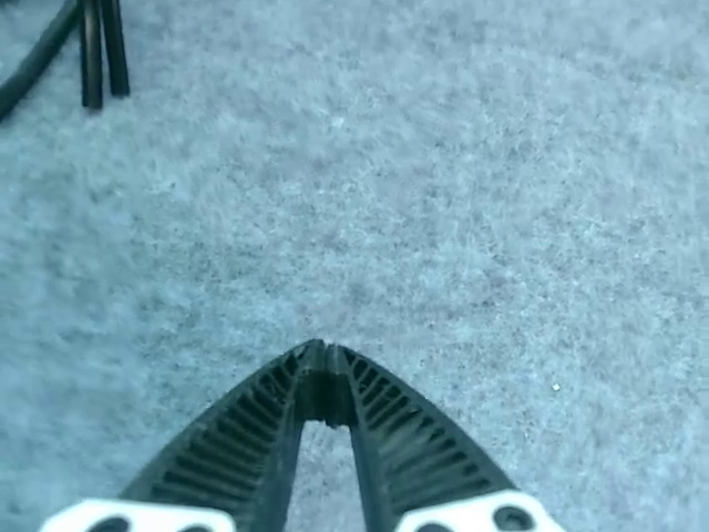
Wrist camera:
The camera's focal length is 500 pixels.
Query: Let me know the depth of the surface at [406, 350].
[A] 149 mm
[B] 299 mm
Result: A
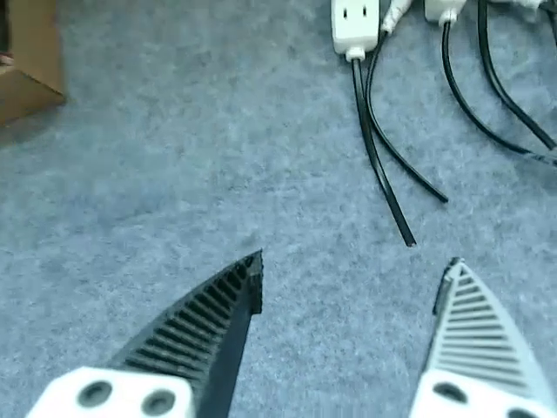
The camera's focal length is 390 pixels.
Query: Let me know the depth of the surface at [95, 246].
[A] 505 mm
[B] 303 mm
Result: B
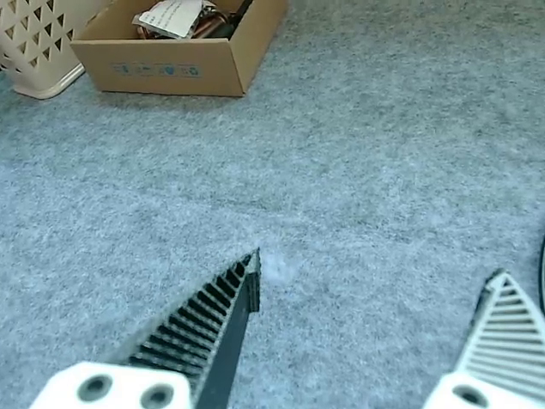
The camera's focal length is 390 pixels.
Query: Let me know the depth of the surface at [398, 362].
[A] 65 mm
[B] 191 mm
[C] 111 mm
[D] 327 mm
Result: B
